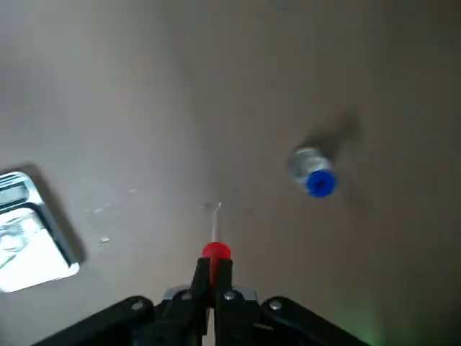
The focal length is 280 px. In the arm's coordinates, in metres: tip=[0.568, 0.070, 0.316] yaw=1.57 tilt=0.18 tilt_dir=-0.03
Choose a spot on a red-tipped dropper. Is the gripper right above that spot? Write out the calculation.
Red-tipped dropper: pixel (215, 249)
Going straight down, the gripper lands at: (227, 151)
Error right in the picture ≈ 0.000 m
Error up in the picture ≈ 0.008 m (measured parallel to the ground, though from here the point appears below the landing spot)
Picture right, in the arm's axes = (cos(yaw), sin(yaw)) = (cos(1.57), sin(1.57)) = (0.001, 1.000)
Picture up, in the arm's axes = (-sin(yaw), cos(yaw)) = (-1.000, 0.001)
Move = error right · picture right + error up · picture up = 0.000 · (0.001, 1.000) + 0.008 · (-1.000, 0.001) = (-0.008, 0.000) m
New position = tip + move = (0.568, 0.070) + (-0.008, 0.000) = (0.560, 0.070) m
Length of the move = √((-0.008)² + 0.000²) = 0.008 m
Lined up (within 0.02 m)? 0.008 < 0.02, so yes
